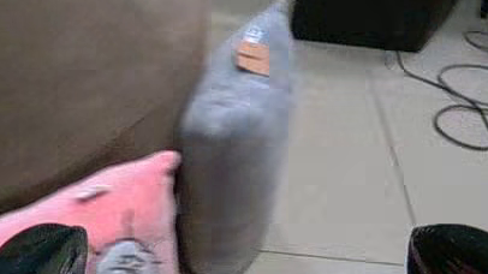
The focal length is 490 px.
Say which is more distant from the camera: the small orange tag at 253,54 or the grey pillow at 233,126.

the small orange tag

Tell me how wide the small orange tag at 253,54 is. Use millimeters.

39 mm

